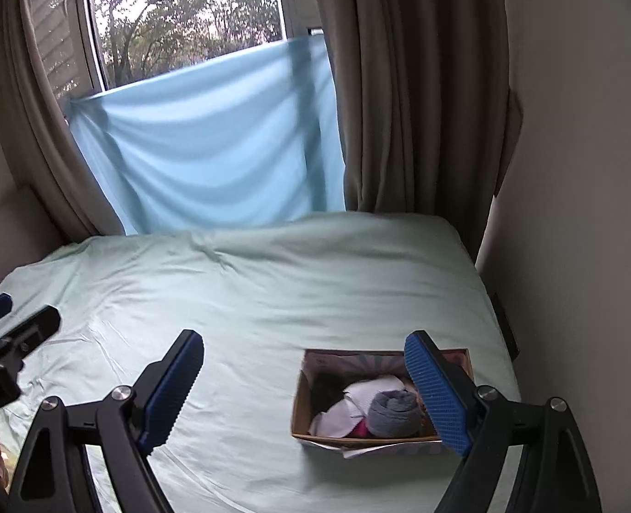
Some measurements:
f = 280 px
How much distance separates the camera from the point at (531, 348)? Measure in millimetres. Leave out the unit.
593

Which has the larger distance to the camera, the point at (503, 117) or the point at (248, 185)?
point at (248, 185)

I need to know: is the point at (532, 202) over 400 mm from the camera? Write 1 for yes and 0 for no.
1

